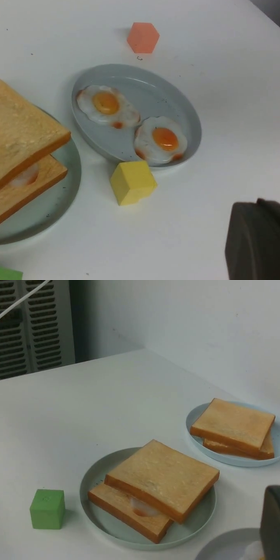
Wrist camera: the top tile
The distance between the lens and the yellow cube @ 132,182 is 39.3 cm.
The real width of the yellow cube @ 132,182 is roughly 4.7 cm.
